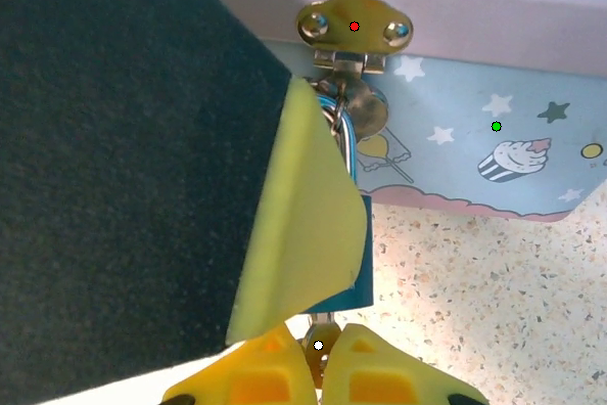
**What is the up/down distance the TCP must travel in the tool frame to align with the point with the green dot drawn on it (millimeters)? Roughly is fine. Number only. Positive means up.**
42

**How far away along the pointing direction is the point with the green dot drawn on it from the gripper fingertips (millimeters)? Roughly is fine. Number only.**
40

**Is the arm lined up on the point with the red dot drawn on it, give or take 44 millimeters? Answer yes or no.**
no

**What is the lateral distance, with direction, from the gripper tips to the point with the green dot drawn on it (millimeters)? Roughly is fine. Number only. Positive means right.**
49

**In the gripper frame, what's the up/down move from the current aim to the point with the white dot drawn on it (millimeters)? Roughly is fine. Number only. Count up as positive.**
10

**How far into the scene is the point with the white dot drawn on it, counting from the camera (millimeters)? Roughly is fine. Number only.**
82

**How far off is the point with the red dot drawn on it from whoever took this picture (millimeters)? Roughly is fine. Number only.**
84

